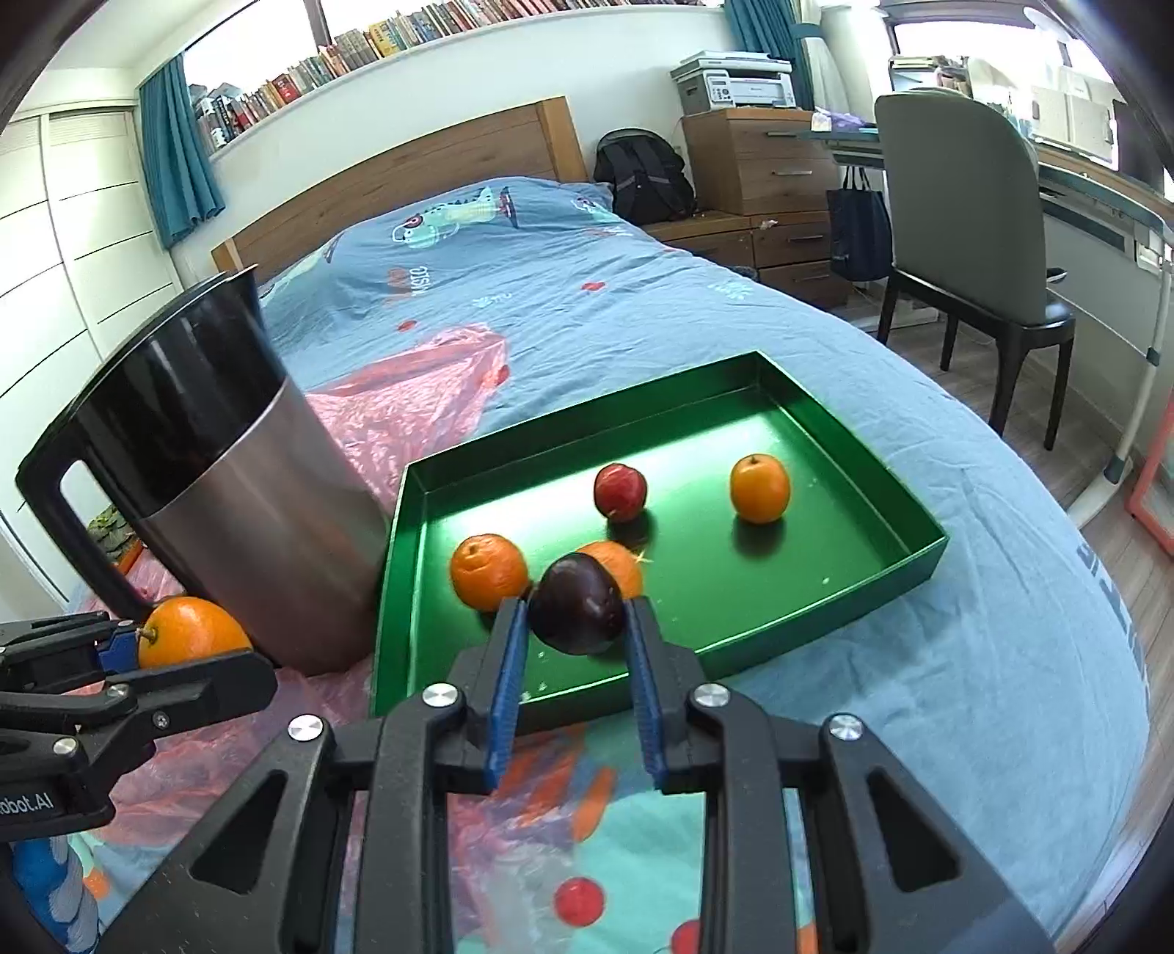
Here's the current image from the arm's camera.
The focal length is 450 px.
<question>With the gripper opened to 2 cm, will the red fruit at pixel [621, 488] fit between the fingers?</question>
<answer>no</answer>
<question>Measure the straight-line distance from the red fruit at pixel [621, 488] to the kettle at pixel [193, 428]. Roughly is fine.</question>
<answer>23 cm</answer>
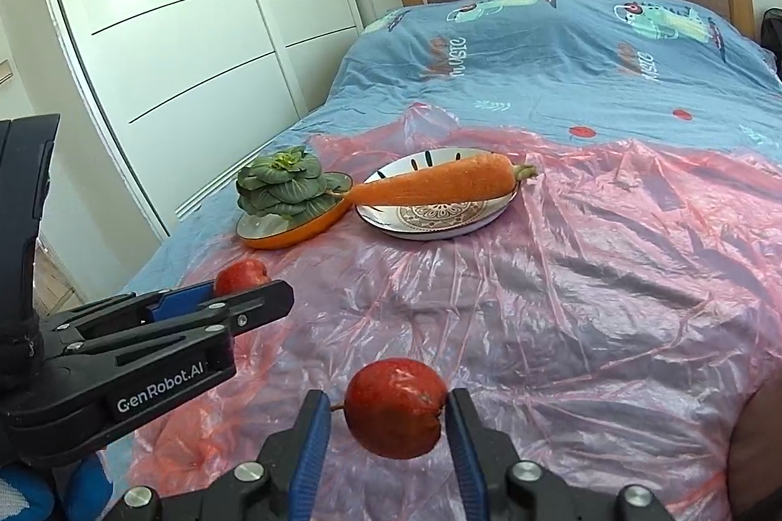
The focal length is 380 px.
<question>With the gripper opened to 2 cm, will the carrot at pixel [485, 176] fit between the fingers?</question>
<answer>no</answer>
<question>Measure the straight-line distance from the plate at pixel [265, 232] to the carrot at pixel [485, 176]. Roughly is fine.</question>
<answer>29 cm</answer>
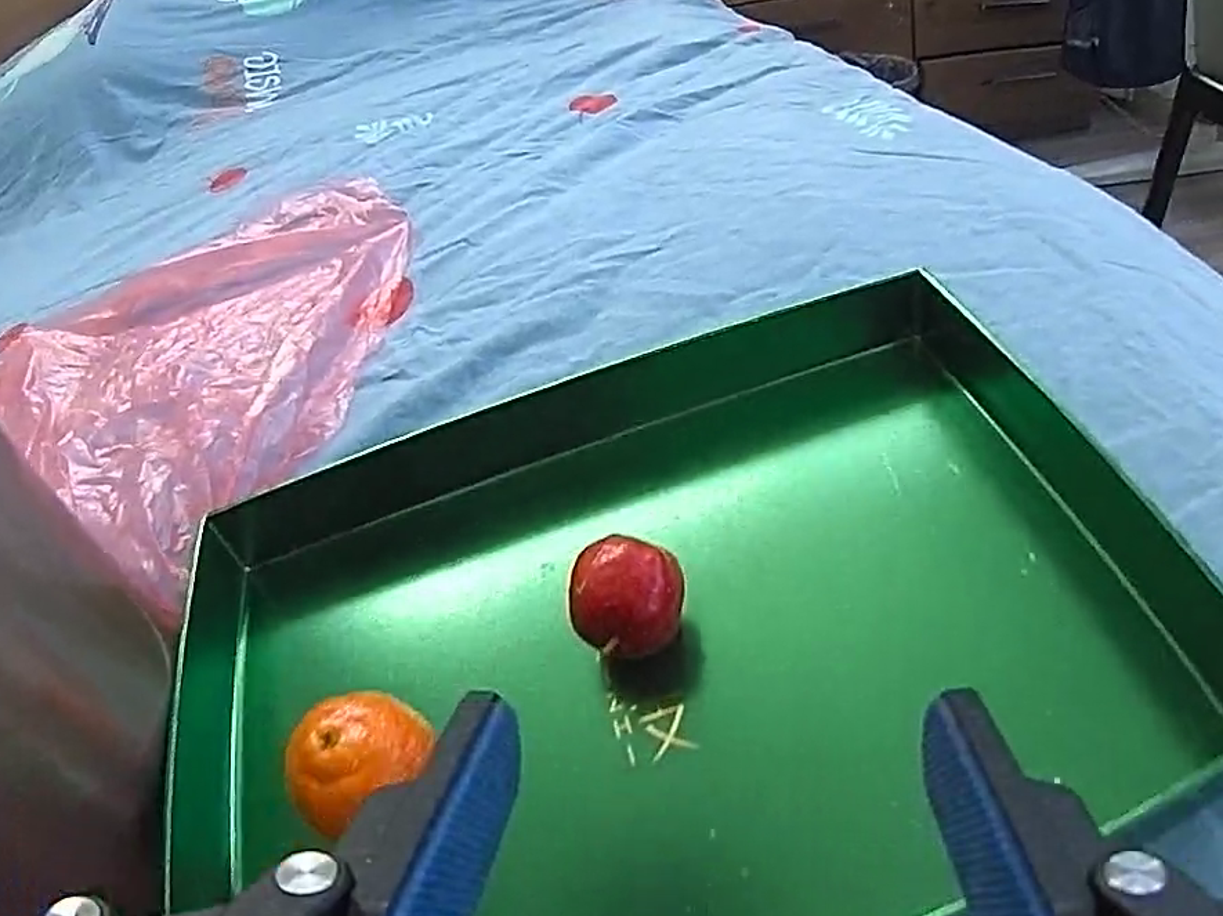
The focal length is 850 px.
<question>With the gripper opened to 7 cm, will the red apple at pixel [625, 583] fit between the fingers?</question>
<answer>yes</answer>
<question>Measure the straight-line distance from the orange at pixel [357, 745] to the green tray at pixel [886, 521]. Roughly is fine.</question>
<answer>18 cm</answer>
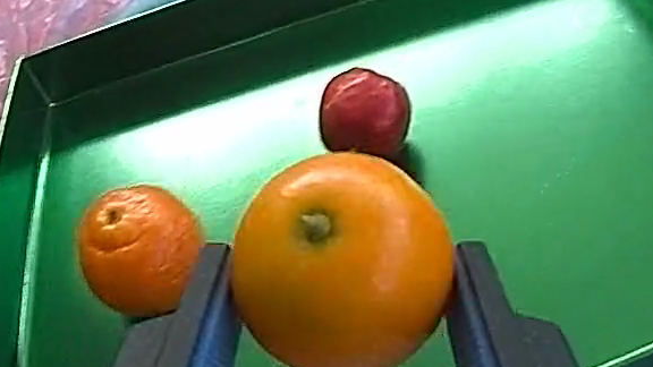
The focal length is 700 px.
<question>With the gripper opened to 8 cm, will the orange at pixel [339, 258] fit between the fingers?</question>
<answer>yes</answer>
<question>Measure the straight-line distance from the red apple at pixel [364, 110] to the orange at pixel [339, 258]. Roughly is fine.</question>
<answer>14 cm</answer>
